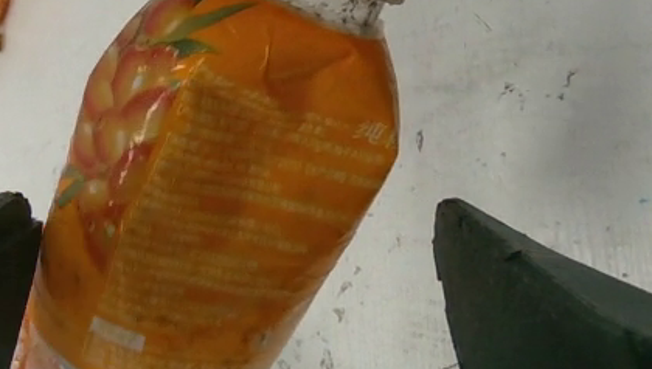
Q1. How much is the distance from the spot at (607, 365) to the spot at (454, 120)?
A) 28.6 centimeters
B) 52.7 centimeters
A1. A

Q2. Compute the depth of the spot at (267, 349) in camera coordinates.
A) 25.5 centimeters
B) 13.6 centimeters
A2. B

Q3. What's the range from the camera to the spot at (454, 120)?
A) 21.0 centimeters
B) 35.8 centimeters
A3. B

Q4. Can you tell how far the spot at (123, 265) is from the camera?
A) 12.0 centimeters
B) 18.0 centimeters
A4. A

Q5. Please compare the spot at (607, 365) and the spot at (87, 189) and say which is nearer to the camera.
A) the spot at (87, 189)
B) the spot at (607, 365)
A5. B

